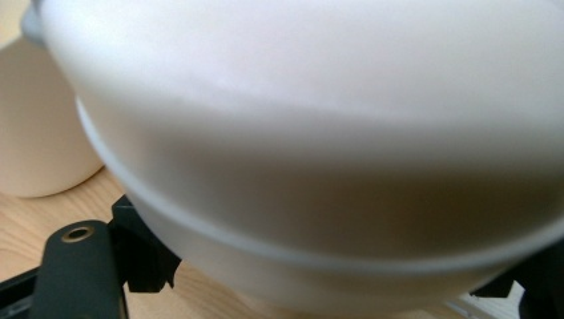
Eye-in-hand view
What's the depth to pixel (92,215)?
175 mm.

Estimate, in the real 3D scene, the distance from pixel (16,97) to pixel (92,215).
76 mm.

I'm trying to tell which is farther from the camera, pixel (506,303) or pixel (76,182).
Pixel (76,182).

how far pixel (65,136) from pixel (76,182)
35 mm.

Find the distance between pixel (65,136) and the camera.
165 mm.

